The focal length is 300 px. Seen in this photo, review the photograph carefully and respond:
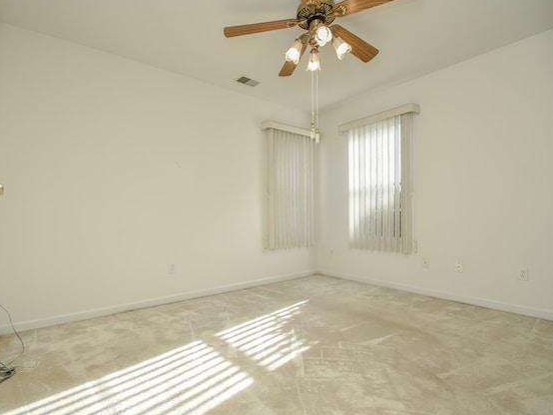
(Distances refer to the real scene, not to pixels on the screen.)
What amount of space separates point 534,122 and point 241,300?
3435mm

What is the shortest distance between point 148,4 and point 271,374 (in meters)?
2.85

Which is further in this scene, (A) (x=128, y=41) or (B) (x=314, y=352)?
(A) (x=128, y=41)

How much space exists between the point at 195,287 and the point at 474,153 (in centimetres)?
345

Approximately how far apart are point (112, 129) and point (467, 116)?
3.77 meters

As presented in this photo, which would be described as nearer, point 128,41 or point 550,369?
point 550,369

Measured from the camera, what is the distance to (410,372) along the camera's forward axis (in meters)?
1.87

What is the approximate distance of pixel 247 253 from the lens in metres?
4.08

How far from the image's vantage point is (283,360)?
6.55 feet

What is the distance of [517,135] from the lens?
303cm

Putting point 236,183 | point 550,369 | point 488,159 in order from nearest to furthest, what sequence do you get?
point 550,369, point 488,159, point 236,183

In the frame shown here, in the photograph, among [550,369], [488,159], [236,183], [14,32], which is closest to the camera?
[550,369]

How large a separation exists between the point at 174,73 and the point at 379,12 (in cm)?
223

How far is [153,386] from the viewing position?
169 cm

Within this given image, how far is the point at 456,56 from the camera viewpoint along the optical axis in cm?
325

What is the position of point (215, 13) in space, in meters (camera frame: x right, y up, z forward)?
(-0.51, 1.62, 2.45)

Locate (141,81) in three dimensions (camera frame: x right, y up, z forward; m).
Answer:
(-1.47, 1.36, 3.16)

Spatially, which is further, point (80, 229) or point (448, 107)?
point (448, 107)

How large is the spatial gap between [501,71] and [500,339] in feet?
8.38

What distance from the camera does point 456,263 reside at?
3438mm

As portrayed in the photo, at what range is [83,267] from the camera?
9.10 feet

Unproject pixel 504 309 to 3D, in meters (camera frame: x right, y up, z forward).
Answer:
(2.26, -1.01, 3.10)

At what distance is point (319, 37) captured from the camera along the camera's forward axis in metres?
2.04
